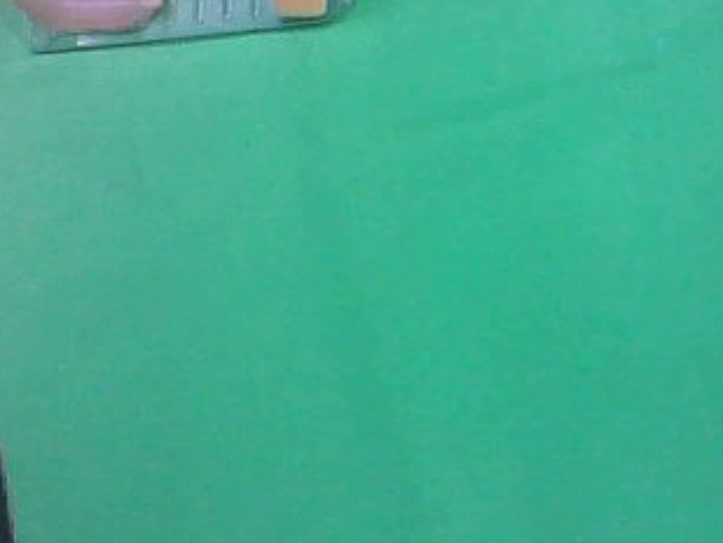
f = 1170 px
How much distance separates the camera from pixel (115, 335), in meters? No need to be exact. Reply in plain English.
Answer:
0.37 m.
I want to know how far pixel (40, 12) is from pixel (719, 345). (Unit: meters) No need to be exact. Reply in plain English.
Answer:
About 0.26 m apart.
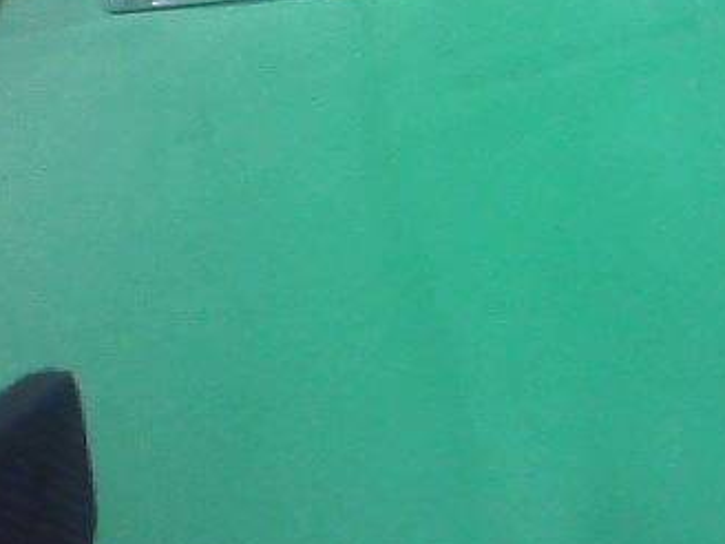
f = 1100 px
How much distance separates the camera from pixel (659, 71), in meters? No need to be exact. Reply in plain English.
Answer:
0.38 m.
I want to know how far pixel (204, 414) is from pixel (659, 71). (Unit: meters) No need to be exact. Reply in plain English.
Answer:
About 0.19 m apart.
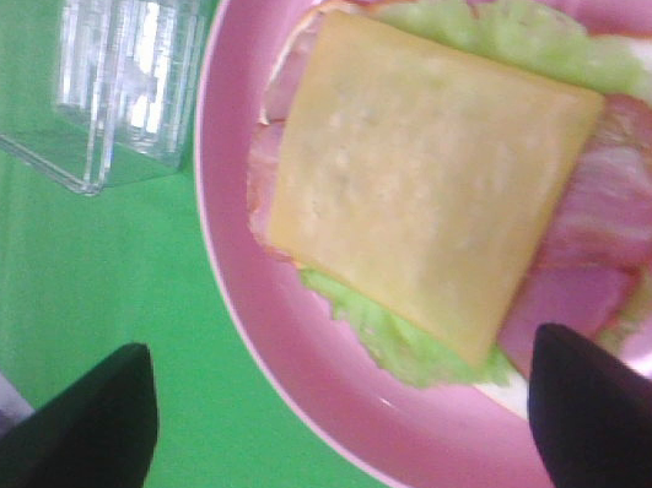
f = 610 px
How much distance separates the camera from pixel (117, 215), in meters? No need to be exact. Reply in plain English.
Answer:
0.33 m.
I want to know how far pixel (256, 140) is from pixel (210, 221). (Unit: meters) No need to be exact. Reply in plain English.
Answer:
About 0.04 m apart.
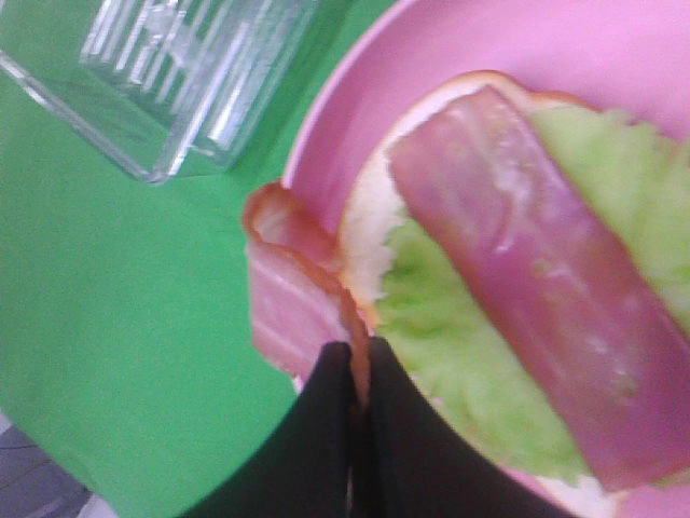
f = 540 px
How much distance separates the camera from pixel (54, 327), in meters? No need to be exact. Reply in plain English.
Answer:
0.30 m.
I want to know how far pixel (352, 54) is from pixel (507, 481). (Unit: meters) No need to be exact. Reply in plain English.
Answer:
About 0.15 m apart.
